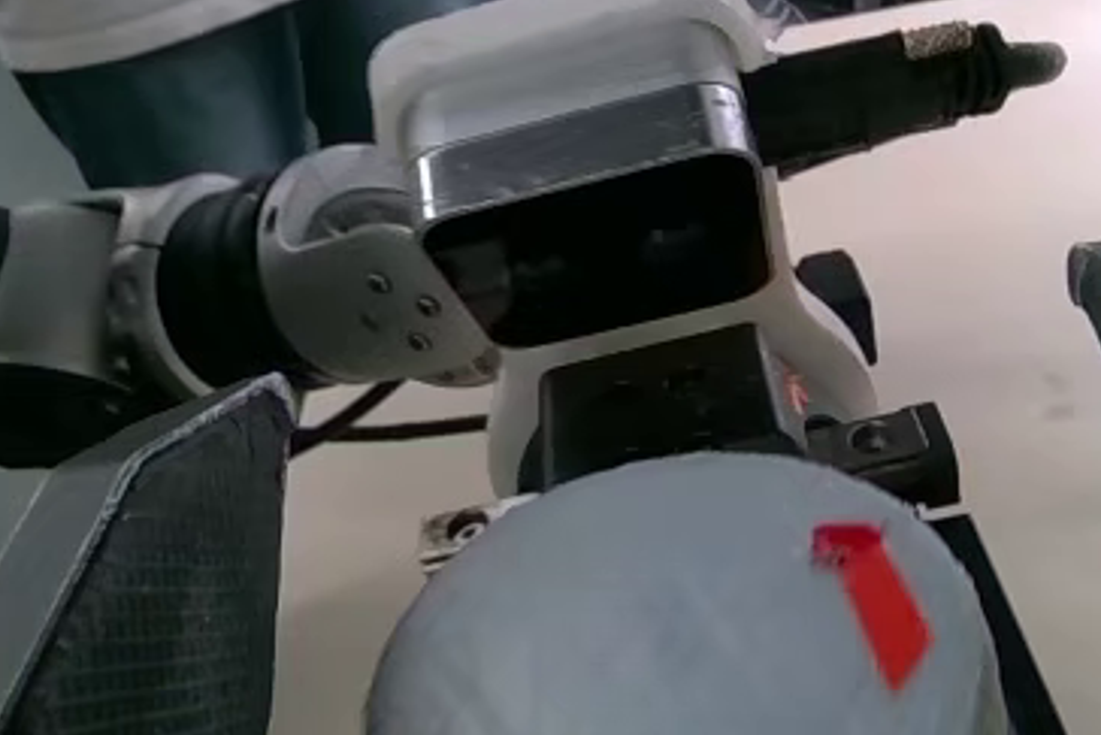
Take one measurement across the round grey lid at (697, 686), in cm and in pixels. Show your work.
Physical size: about 4.3 cm
Edges: (370, 732), (987, 647)
Size in the image = sqrt((987 - 370)^2 + (732 - 647)^2) = 623 px
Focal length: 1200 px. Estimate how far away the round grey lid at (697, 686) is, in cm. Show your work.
Distance from the camera = focal length * physical size / size in the image = 1200 * 4.3 / 623 = 8.3 cm
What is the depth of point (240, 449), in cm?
9.4
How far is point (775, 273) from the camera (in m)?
0.168
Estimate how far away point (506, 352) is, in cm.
18.0
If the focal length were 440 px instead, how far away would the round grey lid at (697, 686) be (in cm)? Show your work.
Distance from the camera = focal length * physical size / size in the image = 440 * 4.3 / 623 = 3.0 cm
